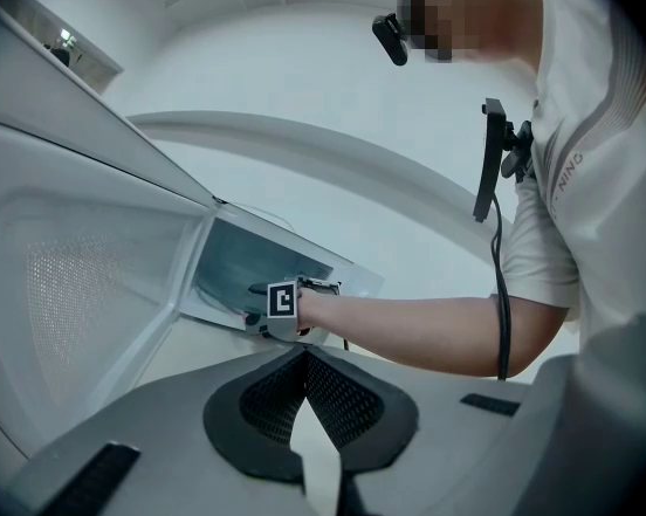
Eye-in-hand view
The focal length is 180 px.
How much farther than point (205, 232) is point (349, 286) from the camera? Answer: 15.2 centimeters
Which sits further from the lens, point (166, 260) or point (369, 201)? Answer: point (369, 201)
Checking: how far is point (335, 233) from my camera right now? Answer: 75.8 centimeters
